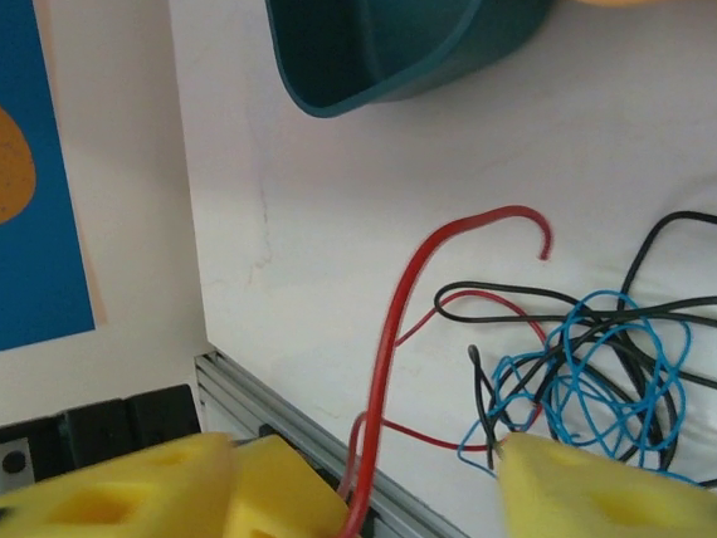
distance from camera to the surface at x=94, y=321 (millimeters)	640
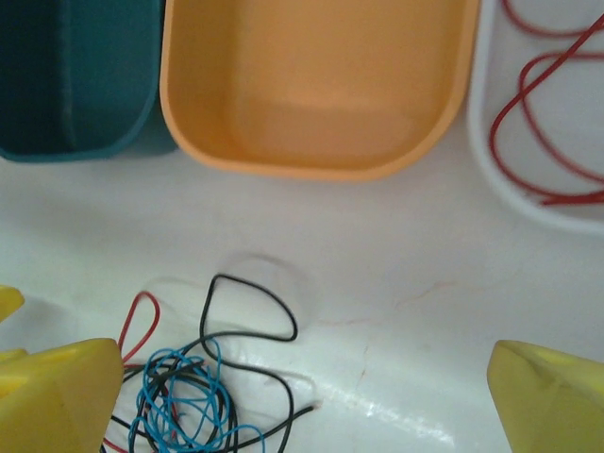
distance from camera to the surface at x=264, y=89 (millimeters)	257
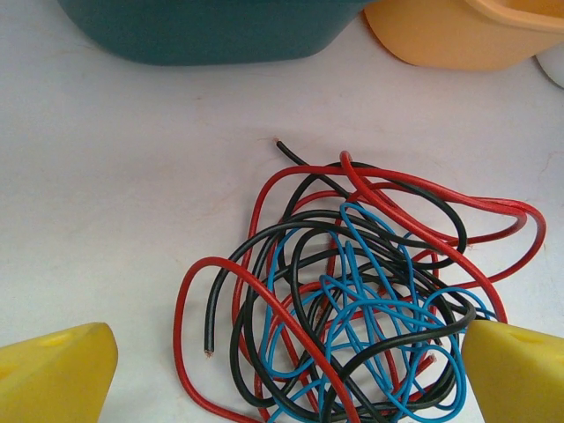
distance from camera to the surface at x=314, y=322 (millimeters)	161
